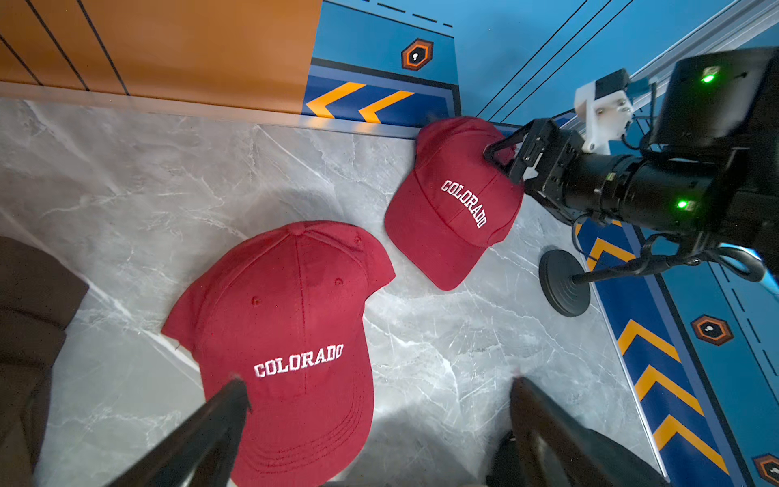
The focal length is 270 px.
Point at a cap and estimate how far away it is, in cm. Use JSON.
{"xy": [266, 320], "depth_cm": 21.6}
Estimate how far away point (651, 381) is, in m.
0.538
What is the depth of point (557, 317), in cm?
47.8
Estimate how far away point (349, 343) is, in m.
0.271
